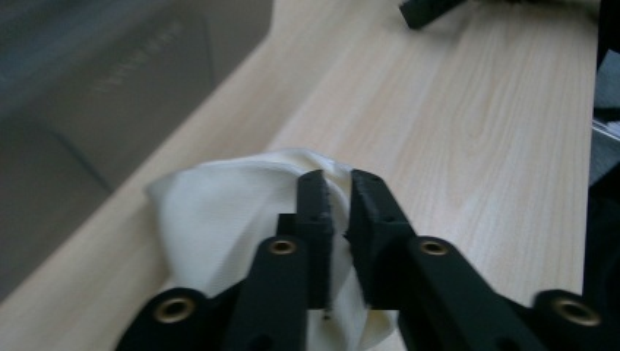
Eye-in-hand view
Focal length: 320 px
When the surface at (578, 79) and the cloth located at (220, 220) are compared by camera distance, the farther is the surface at (578, 79).
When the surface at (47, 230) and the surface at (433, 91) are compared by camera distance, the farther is the surface at (433, 91).
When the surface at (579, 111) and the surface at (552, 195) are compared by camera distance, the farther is the surface at (579, 111).
